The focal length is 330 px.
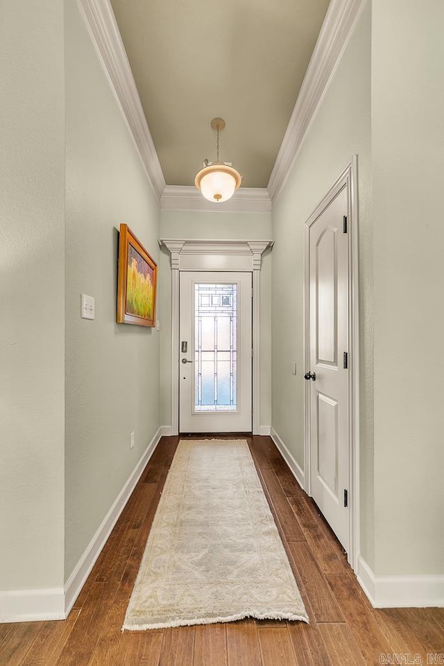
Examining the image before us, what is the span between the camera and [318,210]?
85.7 inches

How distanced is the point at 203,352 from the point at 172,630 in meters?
2.79

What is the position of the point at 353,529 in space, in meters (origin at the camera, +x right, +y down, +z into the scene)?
(0.64, 0.96, 1.62)

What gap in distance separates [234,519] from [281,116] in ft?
9.61

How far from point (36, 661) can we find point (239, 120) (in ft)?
10.9

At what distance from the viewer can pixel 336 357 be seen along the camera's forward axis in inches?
74.9

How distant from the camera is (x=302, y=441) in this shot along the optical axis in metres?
2.60

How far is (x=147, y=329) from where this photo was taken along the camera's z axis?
3.10 m

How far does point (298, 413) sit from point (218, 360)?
4.68 ft

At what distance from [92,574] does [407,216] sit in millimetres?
2211

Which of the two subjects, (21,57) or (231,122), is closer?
(21,57)

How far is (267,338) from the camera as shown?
3973 mm

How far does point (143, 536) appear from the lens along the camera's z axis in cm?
192

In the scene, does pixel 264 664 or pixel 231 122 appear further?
pixel 231 122

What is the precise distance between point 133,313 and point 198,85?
1636 millimetres

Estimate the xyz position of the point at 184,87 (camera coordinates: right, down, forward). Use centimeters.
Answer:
(-26, -170, 232)

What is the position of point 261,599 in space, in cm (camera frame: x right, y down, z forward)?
(17, 115, 144)

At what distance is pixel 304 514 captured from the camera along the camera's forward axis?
2.16 meters

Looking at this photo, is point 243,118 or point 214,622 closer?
point 214,622

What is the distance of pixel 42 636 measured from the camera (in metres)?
1.28

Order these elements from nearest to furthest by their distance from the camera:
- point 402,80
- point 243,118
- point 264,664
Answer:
point 264,664, point 402,80, point 243,118

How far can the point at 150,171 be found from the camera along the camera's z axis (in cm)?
319

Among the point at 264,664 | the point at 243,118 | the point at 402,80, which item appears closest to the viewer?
the point at 264,664
